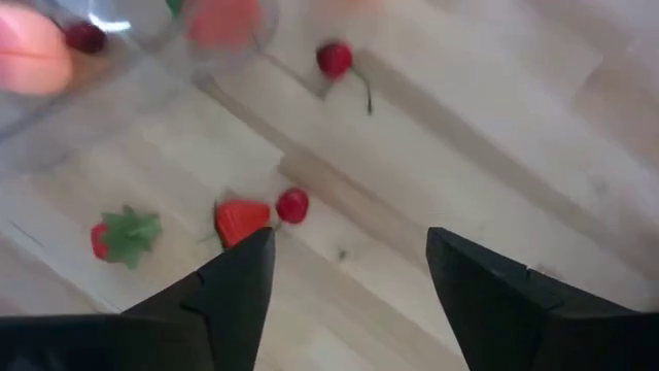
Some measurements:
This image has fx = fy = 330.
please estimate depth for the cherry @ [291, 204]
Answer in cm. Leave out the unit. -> 22.0
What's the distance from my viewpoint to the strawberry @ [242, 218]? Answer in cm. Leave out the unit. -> 21.9
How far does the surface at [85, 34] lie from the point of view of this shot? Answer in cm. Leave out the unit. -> 21.3
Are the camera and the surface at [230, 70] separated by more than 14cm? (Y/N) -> Y
